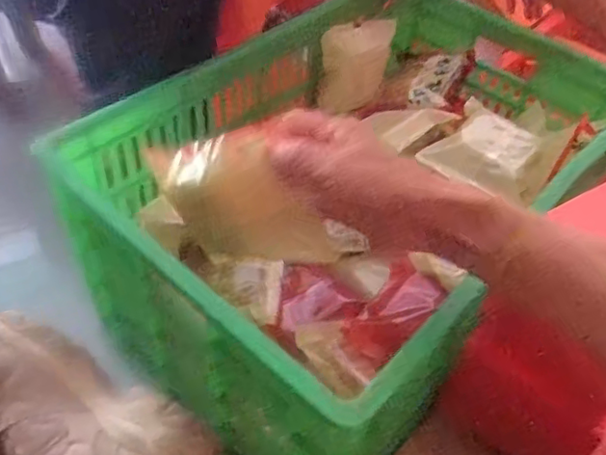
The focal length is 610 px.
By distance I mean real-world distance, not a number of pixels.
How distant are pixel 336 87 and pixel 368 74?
42mm

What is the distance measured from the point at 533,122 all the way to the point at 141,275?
18.01 inches

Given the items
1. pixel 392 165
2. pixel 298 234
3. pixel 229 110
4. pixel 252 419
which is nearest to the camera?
pixel 392 165

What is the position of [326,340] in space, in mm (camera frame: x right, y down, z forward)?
(21, 100, 541)

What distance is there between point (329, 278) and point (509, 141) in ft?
0.73

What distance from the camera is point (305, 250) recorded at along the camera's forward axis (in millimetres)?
398

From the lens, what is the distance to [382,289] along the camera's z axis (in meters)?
0.57

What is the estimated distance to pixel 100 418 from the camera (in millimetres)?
500

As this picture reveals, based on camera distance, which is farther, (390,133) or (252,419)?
(390,133)

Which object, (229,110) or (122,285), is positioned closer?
(122,285)

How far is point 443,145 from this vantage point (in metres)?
0.61

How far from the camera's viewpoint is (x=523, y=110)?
67.5cm

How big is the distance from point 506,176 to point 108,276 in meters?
0.37

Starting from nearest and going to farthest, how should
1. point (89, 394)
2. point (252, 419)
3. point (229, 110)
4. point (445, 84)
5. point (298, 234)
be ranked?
point (298, 234), point (252, 419), point (89, 394), point (229, 110), point (445, 84)

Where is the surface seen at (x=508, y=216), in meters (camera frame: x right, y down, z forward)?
(0.109, -0.006, 0.322)

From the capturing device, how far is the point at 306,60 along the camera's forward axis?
25.66 inches

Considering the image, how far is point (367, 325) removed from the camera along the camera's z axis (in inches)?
21.67

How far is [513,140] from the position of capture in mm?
601

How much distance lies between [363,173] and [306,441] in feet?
0.61

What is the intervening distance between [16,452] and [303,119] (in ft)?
1.16

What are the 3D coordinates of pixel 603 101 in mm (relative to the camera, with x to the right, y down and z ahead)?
(297, -124, 596)

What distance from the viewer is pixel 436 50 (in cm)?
72.9
